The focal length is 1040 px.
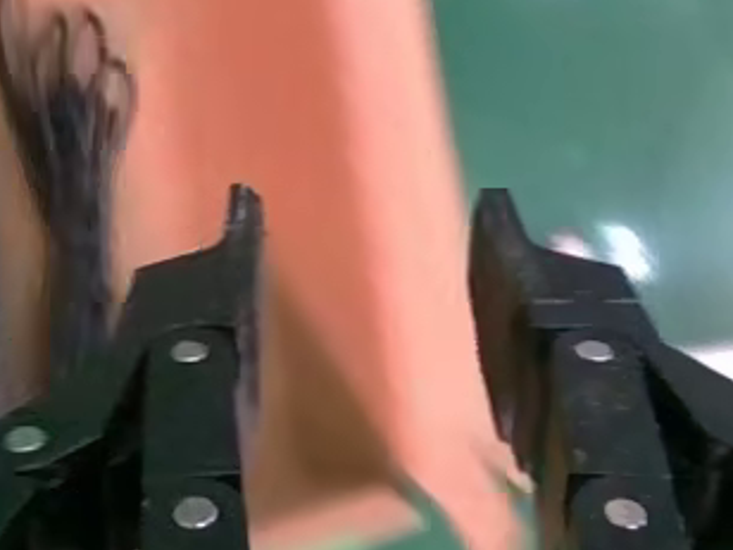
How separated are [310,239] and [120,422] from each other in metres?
0.241

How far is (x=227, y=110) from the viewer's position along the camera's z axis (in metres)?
0.349

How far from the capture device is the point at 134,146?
0.322m

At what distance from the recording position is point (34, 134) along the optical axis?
0.980 feet

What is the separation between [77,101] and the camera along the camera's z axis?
30.8cm

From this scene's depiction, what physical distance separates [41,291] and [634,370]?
0.224 meters

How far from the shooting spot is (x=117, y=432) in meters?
0.099

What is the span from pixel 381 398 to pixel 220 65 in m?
0.125

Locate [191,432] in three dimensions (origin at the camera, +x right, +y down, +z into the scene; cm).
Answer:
(-1.6, 1.4, 9.3)

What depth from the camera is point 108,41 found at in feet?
1.056

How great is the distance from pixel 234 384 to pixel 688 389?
0.144 ft

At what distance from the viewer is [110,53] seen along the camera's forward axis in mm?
322

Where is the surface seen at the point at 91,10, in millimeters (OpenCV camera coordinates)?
(-87, -84, 319)

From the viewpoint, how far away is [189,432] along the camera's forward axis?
9.3 centimetres

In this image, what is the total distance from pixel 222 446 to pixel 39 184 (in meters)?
0.226

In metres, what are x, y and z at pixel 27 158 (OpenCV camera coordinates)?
(-0.099, -0.034, 0.296)

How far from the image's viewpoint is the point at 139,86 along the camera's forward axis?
1.070 ft
